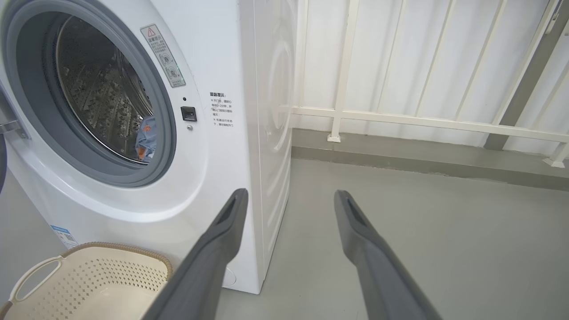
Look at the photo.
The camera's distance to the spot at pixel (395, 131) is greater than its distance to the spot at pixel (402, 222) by 42.5 cm.
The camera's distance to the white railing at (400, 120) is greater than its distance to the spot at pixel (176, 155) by 63.7 cm.
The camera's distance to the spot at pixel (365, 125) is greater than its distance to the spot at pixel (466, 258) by 56.6 cm.
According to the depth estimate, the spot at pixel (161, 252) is 49.5 cm from the camera.
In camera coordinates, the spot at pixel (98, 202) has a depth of 47.4 cm.
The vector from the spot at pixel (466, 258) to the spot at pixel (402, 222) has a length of 19.5 cm.
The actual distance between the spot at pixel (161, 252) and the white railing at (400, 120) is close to 105.3 cm.
